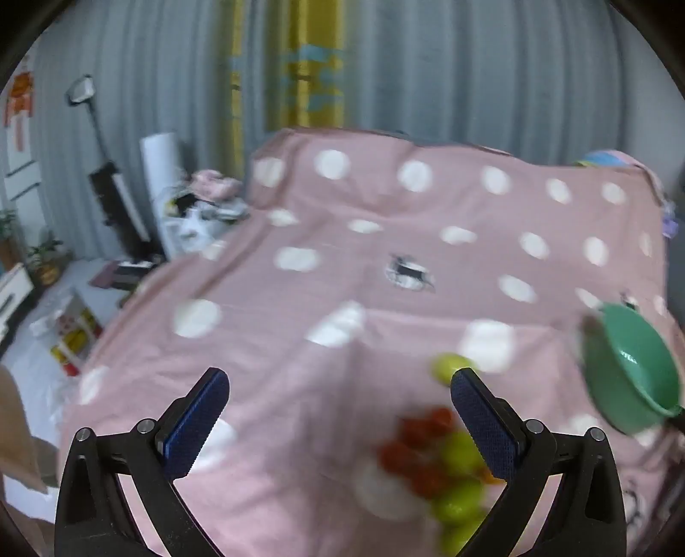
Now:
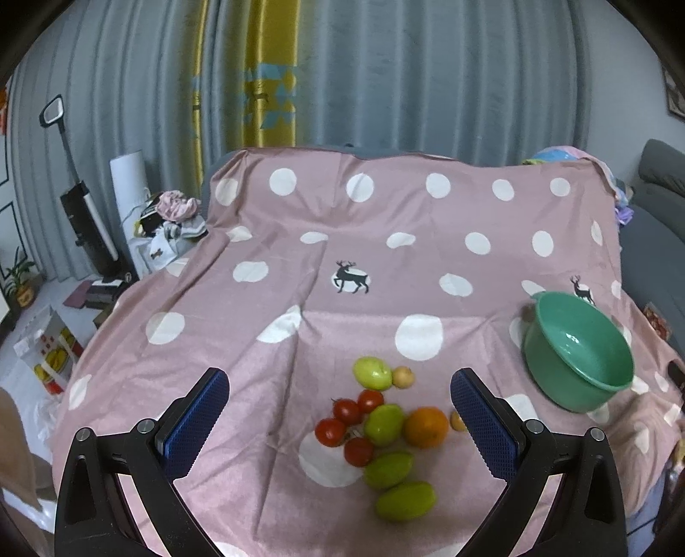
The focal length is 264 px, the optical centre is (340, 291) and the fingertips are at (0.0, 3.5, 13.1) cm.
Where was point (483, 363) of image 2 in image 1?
[552, 379]
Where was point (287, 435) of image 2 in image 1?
[345, 461]
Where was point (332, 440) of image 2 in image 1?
[395, 466]
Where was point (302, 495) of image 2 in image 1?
[357, 530]
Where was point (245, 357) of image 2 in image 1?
[292, 359]
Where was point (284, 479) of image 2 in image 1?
[337, 513]
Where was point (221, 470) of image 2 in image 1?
[261, 500]
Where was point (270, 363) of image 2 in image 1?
[322, 369]
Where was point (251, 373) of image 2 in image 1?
[298, 381]
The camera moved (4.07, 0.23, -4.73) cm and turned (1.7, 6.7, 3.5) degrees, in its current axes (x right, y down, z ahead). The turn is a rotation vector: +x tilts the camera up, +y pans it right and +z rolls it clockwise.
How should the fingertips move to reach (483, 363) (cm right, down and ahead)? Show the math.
Match in image 1: (552, 379)
Lens distortion: too large to triangulate
Depth by eye ≈ 29.8 cm
Right of the camera ≈ 18.7 cm
Down from the camera ≈ 9.3 cm
From the fingertips = (right, down, depth) − fingertips = (18.7, 9.3, 29.8) − (0.0, 3.5, 13.1) = (18.7, 5.8, 16.7) cm
Between the fingers? no
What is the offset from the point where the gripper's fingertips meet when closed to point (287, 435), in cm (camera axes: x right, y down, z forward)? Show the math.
Match in image 1: (345, 461)
Lens distortion: too large to triangulate
Depth by eye ≈ 22.5 cm
Right of the camera ≈ -5.1 cm
Down from the camera ≈ 13.9 cm
From the fingertips = (right, down, depth) − fingertips = (-5.1, 13.9, 22.5) − (0.0, 3.5, 13.1) = (-5.1, 10.4, 9.4) cm
Between the fingers? no
